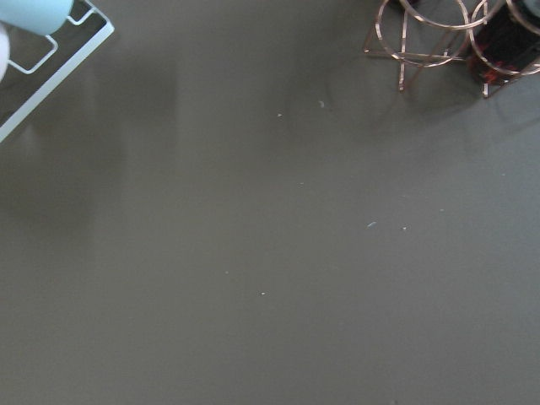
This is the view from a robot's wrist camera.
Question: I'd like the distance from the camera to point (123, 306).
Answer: Its depth is about 36.9 cm.

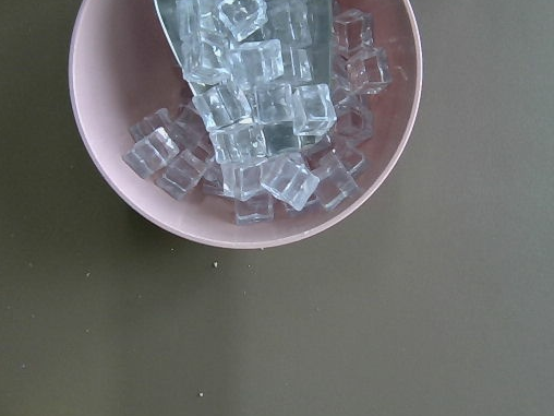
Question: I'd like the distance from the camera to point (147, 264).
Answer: Its depth is about 38.9 cm.

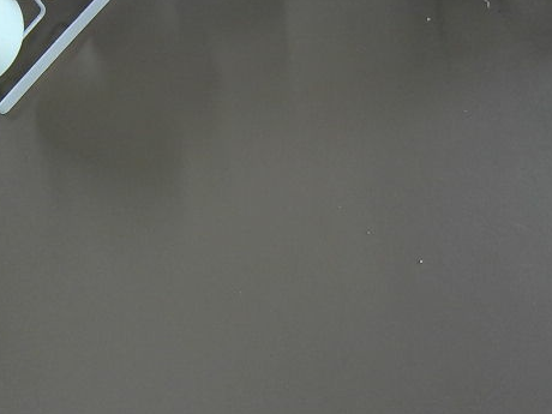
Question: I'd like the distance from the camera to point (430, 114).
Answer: Its depth is about 41.4 cm.

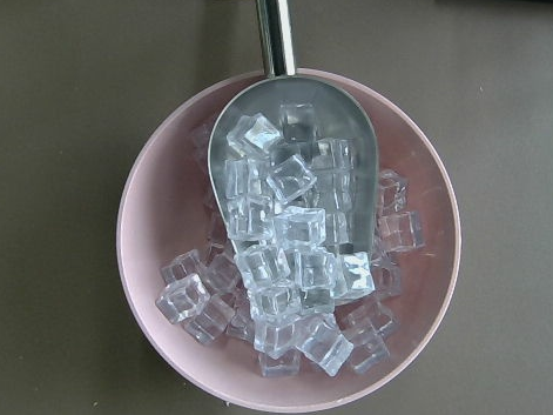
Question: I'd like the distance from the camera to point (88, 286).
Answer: Its depth is about 40.8 cm.

